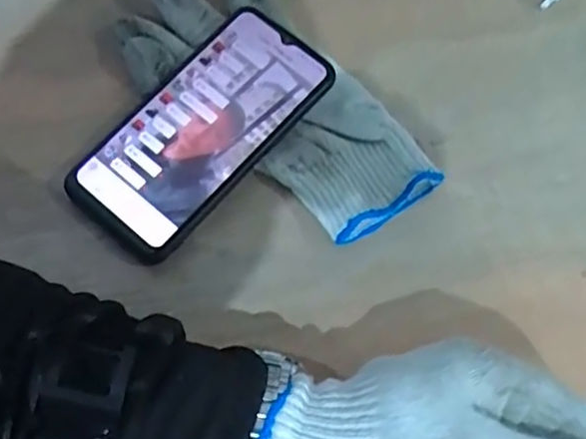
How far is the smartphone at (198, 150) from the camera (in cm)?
35.6
